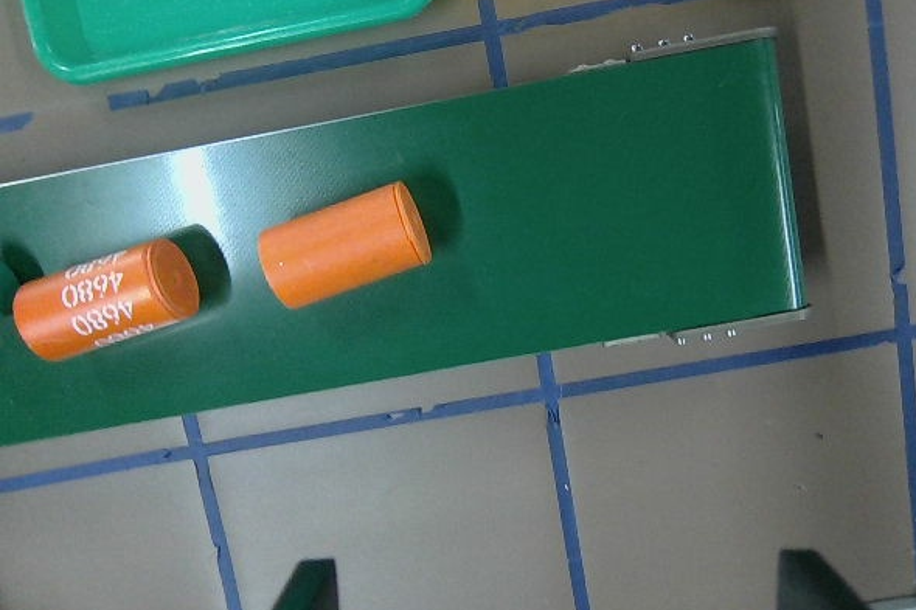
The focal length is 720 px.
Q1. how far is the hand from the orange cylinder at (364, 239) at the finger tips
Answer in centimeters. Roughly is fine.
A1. 25cm.

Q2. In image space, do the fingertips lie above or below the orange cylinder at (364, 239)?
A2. Below.

